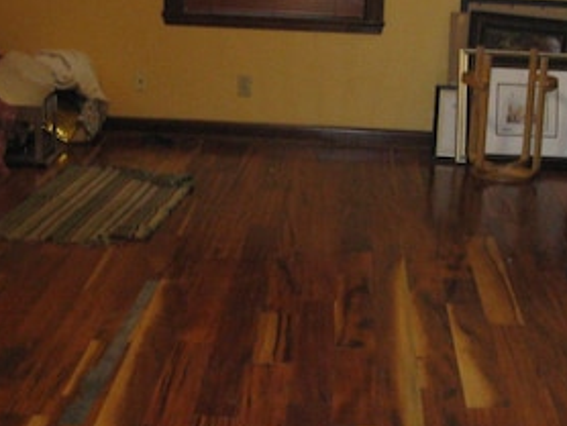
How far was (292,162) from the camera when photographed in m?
7.12

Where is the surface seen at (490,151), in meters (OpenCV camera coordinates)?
(1.06, -0.31, 7.12)

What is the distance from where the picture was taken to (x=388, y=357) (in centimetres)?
434

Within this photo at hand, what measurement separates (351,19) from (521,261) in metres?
2.44

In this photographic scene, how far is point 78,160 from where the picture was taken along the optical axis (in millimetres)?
6943

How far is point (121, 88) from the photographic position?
25.0ft

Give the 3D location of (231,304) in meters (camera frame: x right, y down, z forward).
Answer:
(-0.18, 0.31, 4.79)

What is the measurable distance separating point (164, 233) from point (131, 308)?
3.27 ft

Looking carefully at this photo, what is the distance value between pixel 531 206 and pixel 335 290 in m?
1.70

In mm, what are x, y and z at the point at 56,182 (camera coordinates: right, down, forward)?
(-1035, -139, 6429)

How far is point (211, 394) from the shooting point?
3.99m

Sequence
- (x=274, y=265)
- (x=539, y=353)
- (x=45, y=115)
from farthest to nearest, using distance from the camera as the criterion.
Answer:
1. (x=45, y=115)
2. (x=274, y=265)
3. (x=539, y=353)

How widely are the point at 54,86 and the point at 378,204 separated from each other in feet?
6.10

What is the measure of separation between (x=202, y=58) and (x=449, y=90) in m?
1.35

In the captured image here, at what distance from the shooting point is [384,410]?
3915mm

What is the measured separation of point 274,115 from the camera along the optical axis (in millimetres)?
7642

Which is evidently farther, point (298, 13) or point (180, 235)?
point (298, 13)

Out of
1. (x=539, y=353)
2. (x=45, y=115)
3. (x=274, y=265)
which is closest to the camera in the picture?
(x=539, y=353)

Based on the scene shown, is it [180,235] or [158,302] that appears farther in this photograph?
[180,235]

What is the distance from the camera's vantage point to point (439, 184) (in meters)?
6.73

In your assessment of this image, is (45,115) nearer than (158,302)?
No

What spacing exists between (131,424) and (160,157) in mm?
3434

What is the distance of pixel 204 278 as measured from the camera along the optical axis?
509 cm
